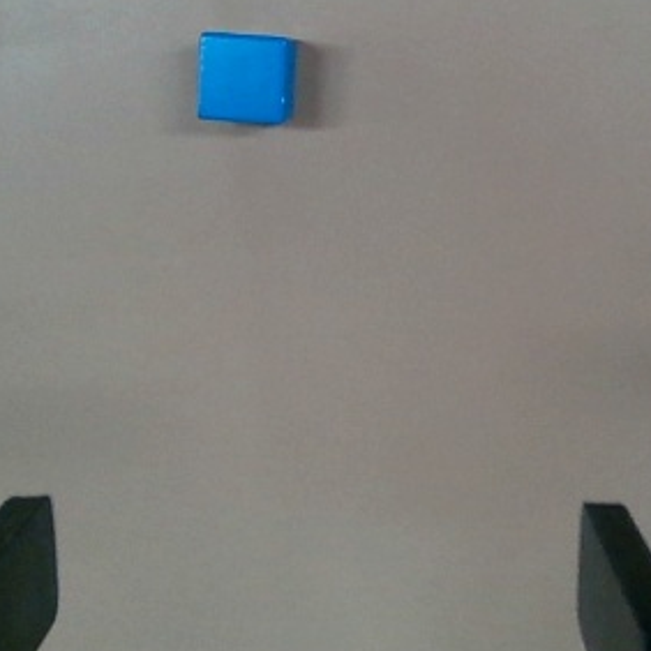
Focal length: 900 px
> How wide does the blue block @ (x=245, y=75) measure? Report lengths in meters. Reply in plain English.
To fit around the blue block @ (x=245, y=75), the fingers should spread 0.053 m.
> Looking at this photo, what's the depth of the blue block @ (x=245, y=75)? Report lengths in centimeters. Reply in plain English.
The blue block @ (x=245, y=75) appears at a camera distance of 50.3 cm.
